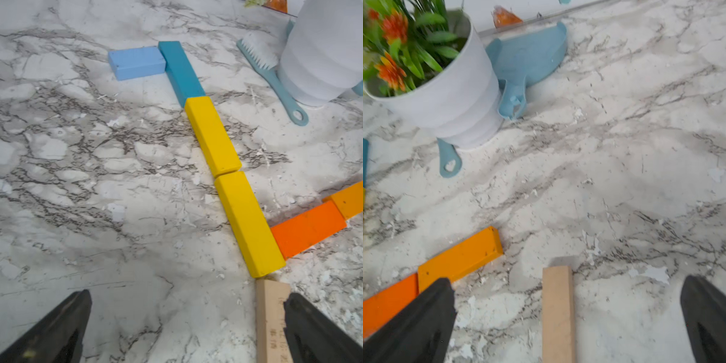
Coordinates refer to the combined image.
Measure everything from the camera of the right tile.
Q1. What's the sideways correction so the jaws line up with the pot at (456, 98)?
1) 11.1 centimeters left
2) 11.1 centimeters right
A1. 1)

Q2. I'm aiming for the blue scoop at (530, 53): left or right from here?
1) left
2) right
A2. 1)

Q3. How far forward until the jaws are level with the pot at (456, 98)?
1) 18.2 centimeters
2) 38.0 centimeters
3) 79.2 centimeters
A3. 1)

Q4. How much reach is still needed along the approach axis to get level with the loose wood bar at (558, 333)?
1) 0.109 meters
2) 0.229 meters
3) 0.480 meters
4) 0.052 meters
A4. 4)

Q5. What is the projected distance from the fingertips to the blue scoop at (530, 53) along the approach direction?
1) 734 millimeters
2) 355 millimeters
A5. 2)

